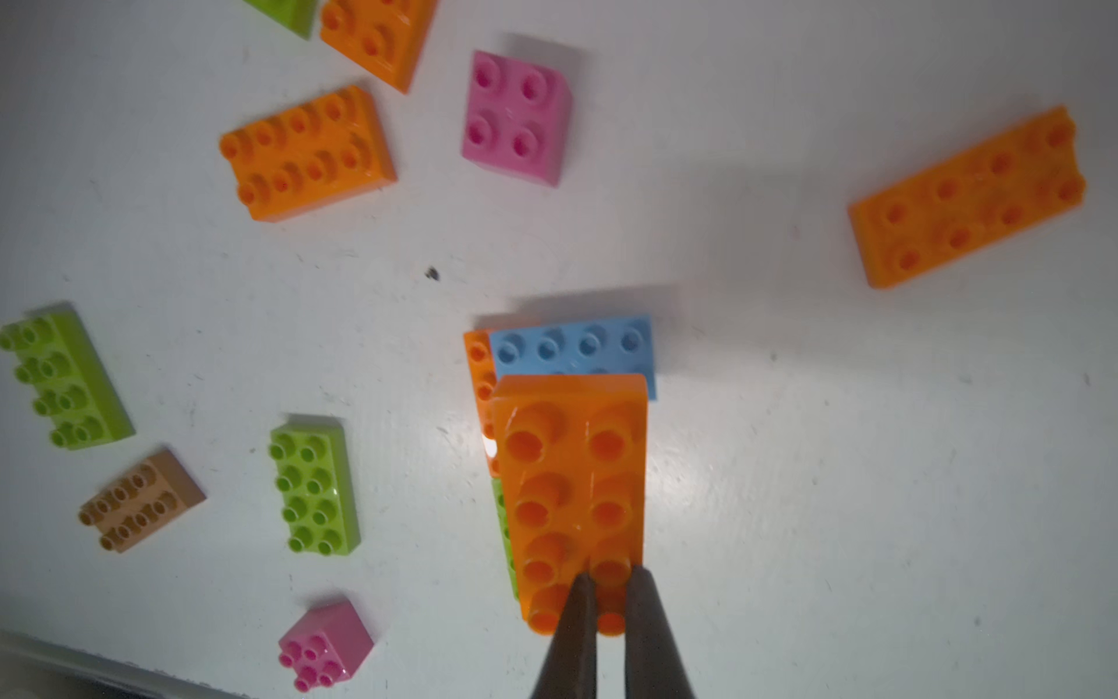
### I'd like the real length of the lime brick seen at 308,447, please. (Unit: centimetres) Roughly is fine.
5 centimetres

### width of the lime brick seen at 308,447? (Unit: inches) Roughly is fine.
1 inch

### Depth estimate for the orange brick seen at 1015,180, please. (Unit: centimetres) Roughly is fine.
9 centimetres

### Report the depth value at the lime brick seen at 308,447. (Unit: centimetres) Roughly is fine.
14 centimetres

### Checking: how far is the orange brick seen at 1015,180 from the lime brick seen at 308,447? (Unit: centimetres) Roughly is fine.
22 centimetres

